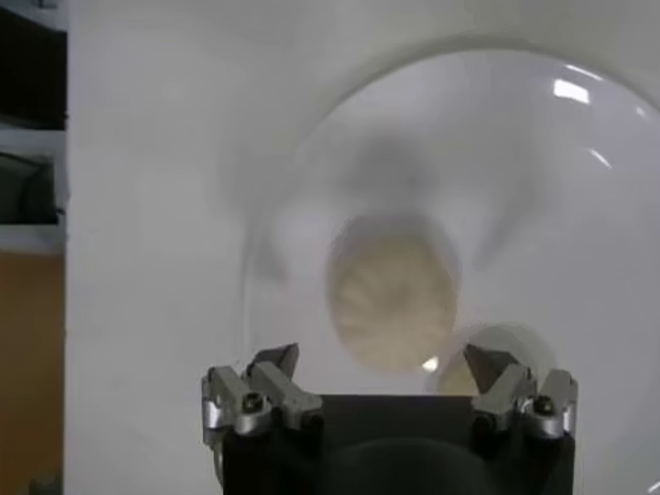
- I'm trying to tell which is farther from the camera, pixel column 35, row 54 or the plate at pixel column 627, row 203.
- Pixel column 35, row 54.
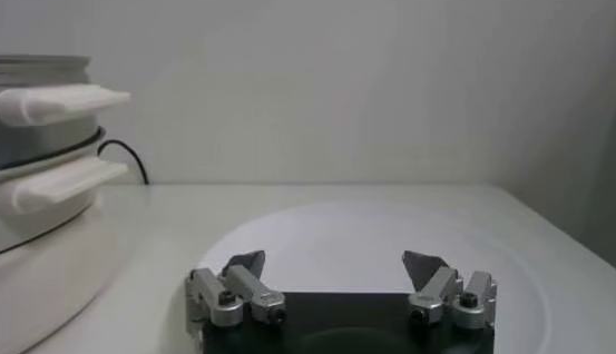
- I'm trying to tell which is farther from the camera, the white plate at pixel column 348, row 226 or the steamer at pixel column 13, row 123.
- The white plate.
